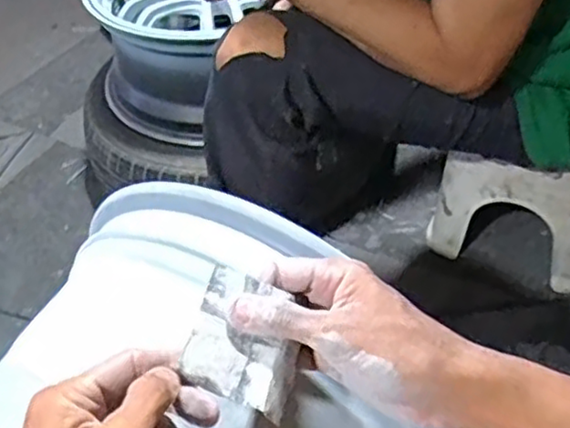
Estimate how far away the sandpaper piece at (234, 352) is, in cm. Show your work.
Opposite edges: (270, 285), (226, 399)
Physical span ≈ 7.0 cm
Span in the image = √((270 - 226)² + (399 - 285)²) = 122 px
Focal length ≈ 670 px
Distance from the camera = focal length × physical span / span in the image = 670 × 7.0 / 122 = 38.4 cm
